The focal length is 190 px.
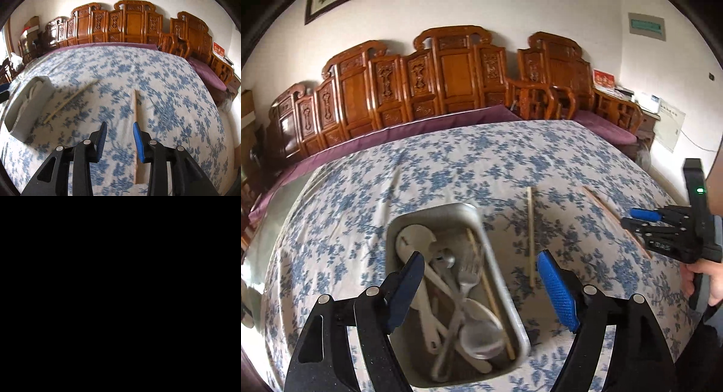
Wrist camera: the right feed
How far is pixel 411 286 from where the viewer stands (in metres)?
0.089

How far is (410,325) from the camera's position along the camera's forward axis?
0.564ft

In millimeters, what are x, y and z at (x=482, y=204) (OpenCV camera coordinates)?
(2, 0, 321)

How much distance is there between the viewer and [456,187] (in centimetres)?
36.0

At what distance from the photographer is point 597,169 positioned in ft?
1.315

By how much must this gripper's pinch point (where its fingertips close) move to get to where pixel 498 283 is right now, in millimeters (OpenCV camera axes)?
(19, 48, 55)

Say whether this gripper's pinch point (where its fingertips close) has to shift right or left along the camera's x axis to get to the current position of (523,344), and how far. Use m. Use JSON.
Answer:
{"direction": "right", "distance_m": 0.037}

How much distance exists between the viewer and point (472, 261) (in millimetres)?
241

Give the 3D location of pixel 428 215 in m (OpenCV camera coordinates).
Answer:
(-0.073, 0.015, 0.248)

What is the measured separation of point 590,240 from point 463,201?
0.228m

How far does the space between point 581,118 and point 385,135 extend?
1.212 meters

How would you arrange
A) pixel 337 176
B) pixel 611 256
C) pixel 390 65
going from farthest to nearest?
pixel 390 65 → pixel 337 176 → pixel 611 256

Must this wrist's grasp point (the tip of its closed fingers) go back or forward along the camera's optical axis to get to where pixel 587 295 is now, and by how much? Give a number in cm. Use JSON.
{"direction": "back", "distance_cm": 6.2}

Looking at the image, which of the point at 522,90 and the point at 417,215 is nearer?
the point at 417,215

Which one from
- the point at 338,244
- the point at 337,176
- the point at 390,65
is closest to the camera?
the point at 338,244

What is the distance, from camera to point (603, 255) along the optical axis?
23.4 centimetres

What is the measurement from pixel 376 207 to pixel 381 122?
1.004 meters

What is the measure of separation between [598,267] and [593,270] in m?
0.012

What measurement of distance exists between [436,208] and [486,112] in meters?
0.990

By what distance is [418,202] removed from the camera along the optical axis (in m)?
0.331

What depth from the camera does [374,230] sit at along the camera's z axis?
282mm

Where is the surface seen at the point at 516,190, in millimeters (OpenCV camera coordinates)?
(65, -28, 346)

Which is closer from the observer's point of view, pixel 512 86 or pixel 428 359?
pixel 428 359

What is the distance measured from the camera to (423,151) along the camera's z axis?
0.477 m

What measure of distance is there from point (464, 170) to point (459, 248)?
198mm

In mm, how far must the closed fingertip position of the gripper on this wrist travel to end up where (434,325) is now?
111

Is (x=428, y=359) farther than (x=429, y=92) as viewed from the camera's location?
No
